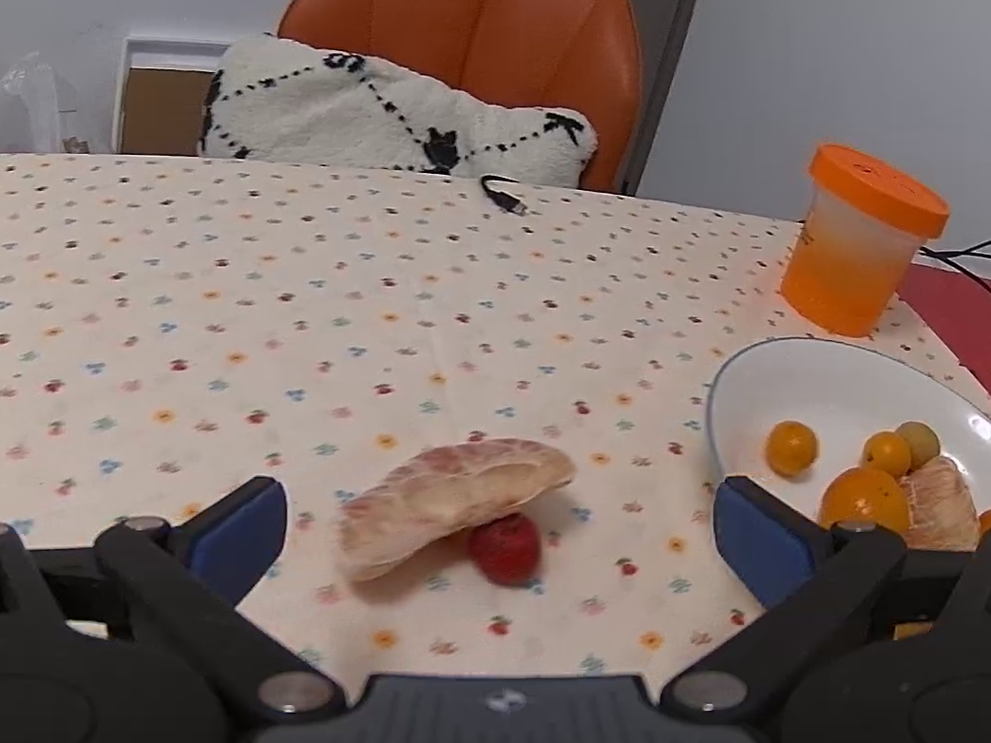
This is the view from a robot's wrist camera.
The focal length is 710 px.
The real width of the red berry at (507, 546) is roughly two centimetres.
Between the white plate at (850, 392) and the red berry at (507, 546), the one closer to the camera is the red berry.
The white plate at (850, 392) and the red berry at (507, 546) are twenty-one centimetres apart.
